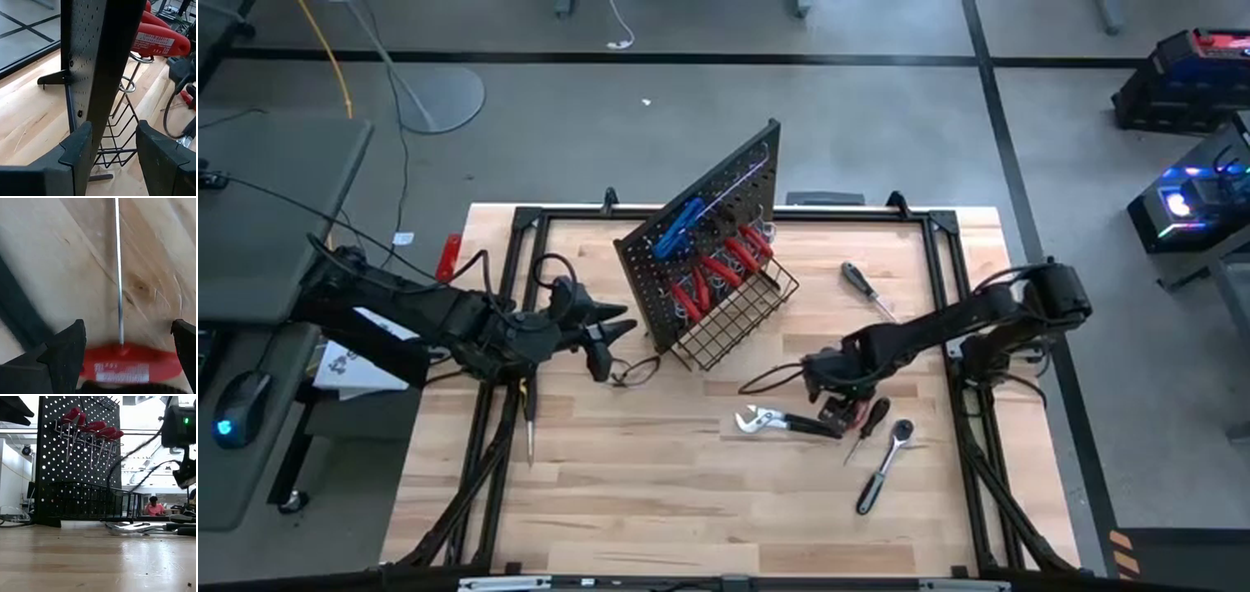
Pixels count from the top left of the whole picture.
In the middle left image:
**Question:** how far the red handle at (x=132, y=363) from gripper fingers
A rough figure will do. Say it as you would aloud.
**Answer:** three centimetres

